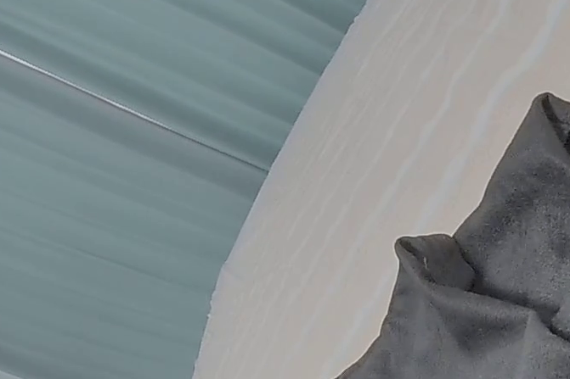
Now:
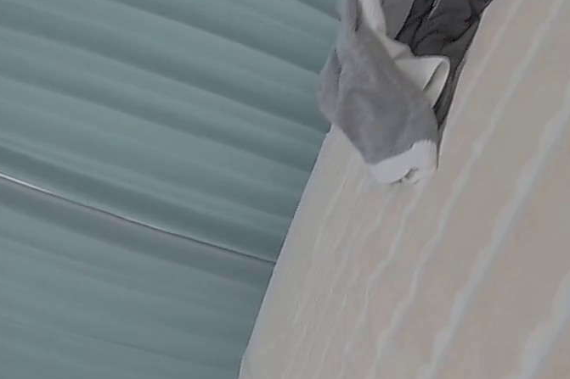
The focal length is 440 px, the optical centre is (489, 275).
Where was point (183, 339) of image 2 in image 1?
[158, 253]
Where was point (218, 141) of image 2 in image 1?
[228, 29]
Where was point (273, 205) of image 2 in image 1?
[277, 108]
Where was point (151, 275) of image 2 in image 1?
[132, 176]
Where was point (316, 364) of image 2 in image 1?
[375, 151]
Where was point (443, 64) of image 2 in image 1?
out of view
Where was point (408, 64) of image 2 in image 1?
out of view
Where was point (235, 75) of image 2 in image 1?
out of view
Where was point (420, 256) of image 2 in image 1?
out of view
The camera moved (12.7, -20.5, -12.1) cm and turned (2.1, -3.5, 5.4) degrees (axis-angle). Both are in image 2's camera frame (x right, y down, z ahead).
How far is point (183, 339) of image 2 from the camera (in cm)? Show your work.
Same point in image 1: (158, 253)
Lens distortion: too large to triangulate
Depth ≈ 179.9 cm
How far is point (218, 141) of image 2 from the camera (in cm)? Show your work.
Same point in image 1: (228, 29)
Lens distortion: too large to triangulate
Depth ≈ 145.0 cm
